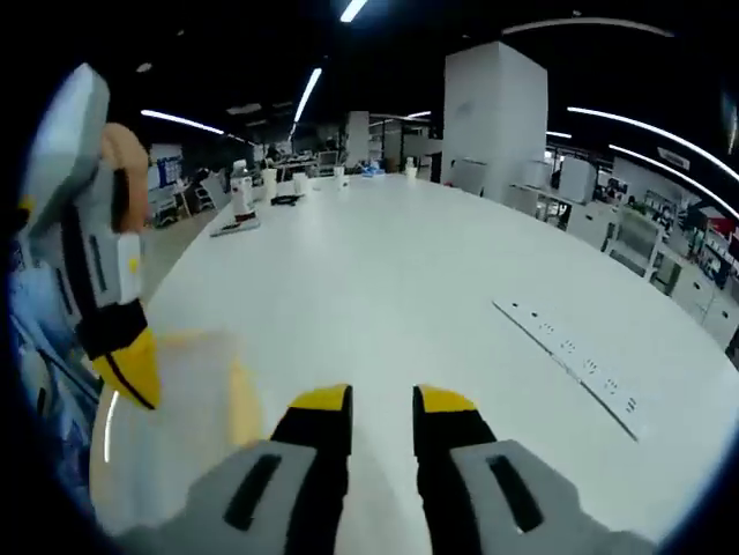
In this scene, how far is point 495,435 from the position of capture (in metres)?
0.16

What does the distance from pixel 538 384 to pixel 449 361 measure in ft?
0.34

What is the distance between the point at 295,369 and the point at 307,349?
0.03 meters

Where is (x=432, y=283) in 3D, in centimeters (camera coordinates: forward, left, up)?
(37.1, -7.6, -0.5)

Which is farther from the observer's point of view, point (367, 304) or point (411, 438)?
point (367, 304)

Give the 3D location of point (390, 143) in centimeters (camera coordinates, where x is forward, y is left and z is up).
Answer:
(547.9, -19.0, 346.5)

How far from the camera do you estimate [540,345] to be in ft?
0.82

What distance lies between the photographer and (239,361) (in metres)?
0.22

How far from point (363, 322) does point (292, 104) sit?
645.9 centimetres

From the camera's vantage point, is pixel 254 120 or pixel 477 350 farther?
pixel 254 120

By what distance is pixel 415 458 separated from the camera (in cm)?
14.8

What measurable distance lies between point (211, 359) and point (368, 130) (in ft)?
21.32

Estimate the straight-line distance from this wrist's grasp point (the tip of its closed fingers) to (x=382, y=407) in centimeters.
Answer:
8.4

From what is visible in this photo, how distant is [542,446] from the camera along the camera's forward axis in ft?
0.46

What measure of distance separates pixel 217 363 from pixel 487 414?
0.918 feet

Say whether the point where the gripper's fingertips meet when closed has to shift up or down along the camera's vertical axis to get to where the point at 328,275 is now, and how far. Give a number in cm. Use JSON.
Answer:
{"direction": "up", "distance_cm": 6.3}

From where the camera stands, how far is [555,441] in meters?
0.14

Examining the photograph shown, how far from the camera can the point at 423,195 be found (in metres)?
1.00

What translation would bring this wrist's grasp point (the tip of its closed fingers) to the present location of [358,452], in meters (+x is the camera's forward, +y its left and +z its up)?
(0.025, 0.030, -0.076)

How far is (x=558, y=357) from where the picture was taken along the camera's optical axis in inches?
8.96

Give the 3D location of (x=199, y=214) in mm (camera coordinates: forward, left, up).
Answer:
(4135, 4108, 1479)

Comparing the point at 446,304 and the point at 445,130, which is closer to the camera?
the point at 446,304

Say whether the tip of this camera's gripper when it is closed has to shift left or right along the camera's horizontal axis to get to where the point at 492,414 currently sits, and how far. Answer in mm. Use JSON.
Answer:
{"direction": "right", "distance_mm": 86}

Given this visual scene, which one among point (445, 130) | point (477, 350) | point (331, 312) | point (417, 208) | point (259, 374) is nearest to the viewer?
point (259, 374)

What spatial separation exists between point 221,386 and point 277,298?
16.0cm

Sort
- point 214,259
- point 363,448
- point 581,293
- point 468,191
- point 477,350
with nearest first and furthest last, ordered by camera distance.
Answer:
point 363,448
point 477,350
point 581,293
point 214,259
point 468,191

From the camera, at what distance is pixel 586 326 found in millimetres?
270
